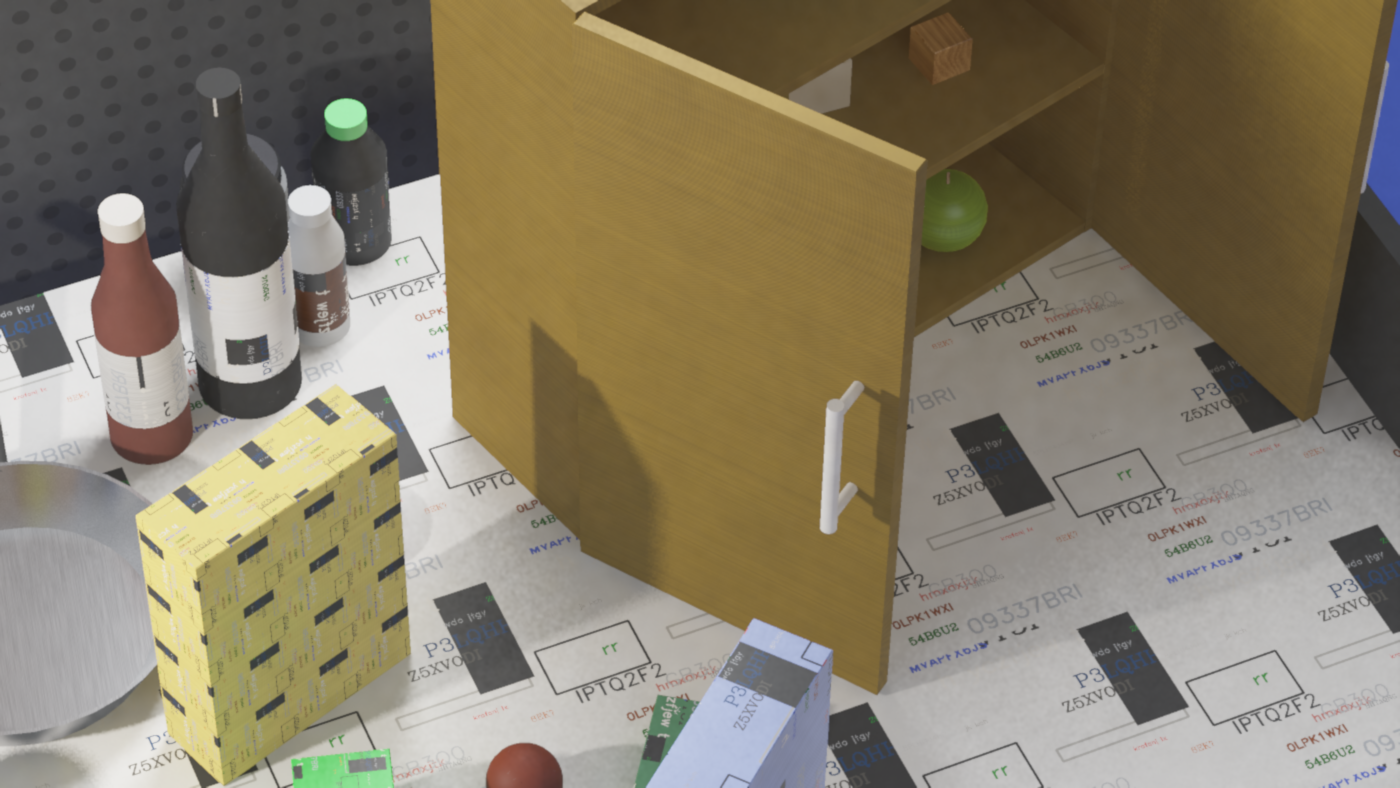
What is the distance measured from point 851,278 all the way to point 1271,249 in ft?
1.63

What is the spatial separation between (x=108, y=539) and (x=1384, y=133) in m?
1.79

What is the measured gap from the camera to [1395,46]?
422.5cm

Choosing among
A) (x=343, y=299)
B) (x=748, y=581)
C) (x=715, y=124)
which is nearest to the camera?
(x=715, y=124)

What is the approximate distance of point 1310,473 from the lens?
2.87m

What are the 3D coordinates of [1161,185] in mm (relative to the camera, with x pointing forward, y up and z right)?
(2910, 152, 337)

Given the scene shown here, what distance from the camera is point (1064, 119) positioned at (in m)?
2.97

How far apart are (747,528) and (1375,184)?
5.211ft

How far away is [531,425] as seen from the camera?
278.5cm

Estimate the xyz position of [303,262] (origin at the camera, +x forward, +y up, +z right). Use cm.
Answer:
(286.8, 9.5, -28.5)

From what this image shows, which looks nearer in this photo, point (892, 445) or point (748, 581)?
point (892, 445)

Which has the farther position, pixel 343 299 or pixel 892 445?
pixel 343 299

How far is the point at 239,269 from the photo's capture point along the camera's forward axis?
109.02 inches

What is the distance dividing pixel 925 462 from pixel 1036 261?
0.22m

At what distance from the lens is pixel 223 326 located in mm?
2814

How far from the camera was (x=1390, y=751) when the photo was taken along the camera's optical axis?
2701mm

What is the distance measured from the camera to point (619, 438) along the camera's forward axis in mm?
2688

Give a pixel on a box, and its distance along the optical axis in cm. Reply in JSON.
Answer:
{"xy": [277, 582], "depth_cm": 257.3}
